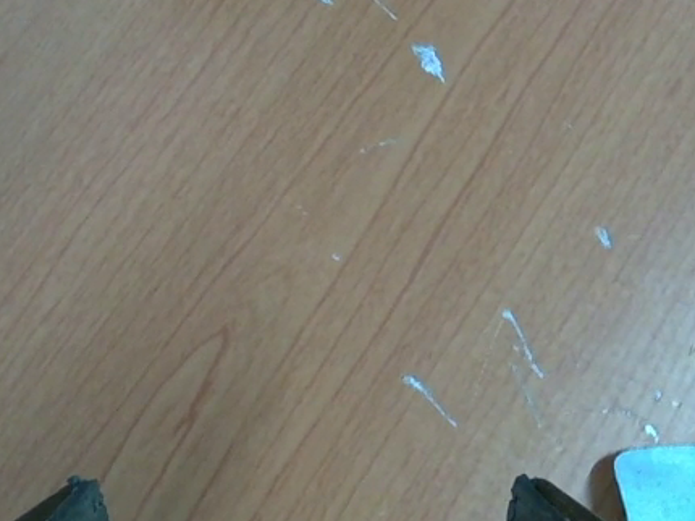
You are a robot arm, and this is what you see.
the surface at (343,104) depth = 7.3 in
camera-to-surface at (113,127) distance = 7.2 in
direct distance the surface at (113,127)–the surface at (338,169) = 2.6 in
